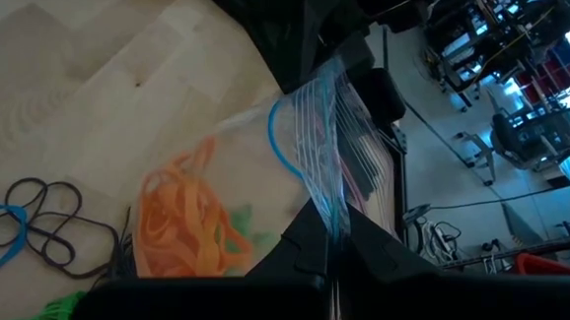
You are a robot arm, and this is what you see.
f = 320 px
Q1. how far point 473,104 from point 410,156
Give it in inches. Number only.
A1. 97.0

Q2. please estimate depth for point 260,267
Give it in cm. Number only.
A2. 6.2

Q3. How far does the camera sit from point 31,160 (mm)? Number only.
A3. 274

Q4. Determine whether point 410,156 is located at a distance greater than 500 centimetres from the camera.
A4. no

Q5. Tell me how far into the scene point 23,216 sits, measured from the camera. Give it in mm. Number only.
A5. 254

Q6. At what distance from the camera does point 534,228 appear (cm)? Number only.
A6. 362.6

